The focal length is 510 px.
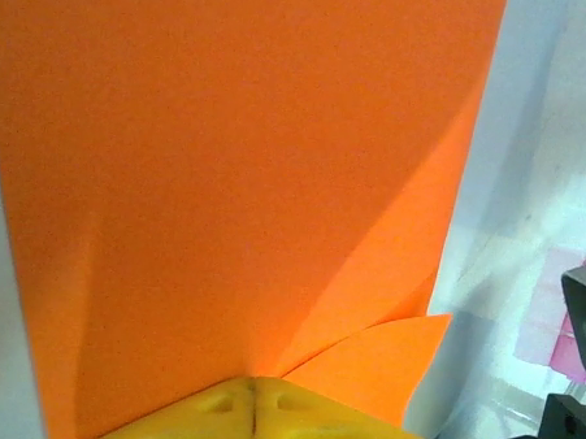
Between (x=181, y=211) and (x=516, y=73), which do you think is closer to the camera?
(x=181, y=211)

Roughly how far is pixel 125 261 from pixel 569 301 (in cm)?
16.1

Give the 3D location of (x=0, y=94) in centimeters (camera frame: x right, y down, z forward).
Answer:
(-2.8, -1.2, 4.7)

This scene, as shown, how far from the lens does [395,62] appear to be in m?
0.099

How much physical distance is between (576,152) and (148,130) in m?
0.265

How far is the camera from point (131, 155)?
6.0 centimetres

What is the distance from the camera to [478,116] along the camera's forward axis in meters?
0.150

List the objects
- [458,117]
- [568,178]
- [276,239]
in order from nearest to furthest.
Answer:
[276,239] → [458,117] → [568,178]

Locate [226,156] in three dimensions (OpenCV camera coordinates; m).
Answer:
(-0.009, -0.009, 0.072)

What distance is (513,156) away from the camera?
18.9 cm

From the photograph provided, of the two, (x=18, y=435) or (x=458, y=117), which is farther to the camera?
(x=458, y=117)

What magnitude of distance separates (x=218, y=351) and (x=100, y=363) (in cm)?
2.2

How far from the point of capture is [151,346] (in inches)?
2.80

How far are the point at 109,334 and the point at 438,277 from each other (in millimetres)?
116

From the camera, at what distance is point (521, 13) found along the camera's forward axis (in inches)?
6.18

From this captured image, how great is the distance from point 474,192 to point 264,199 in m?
0.104

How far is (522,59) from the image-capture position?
169 mm

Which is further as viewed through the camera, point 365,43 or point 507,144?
point 507,144

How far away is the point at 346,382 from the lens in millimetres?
123

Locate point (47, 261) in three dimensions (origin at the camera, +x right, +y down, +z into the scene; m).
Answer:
(-0.028, 0.005, 0.056)

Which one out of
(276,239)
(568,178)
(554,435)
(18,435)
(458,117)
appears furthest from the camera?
(568,178)

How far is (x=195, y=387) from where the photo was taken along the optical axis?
0.270ft

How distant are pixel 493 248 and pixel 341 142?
0.127 m
